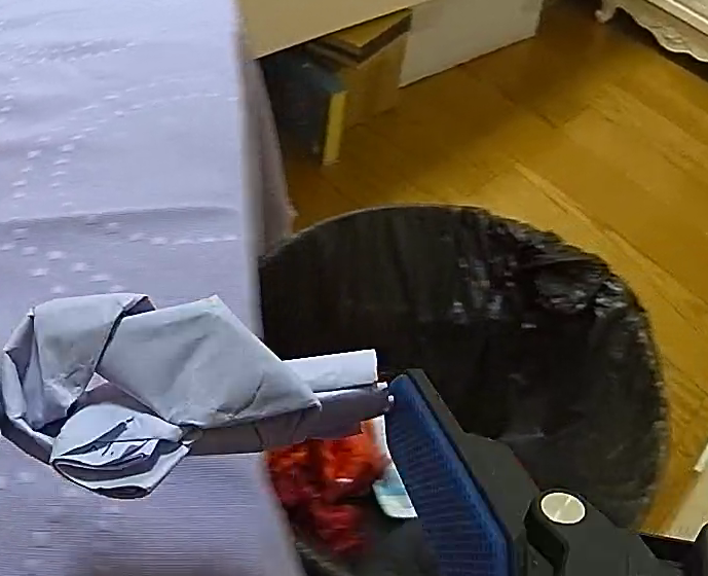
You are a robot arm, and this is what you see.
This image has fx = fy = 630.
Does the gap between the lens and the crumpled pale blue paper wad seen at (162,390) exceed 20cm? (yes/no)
no
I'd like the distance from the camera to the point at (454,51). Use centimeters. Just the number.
141.2
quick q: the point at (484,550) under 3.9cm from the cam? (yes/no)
no
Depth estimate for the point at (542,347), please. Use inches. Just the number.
16.2
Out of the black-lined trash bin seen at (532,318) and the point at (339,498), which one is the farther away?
black-lined trash bin seen at (532,318)
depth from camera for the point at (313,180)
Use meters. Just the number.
1.122
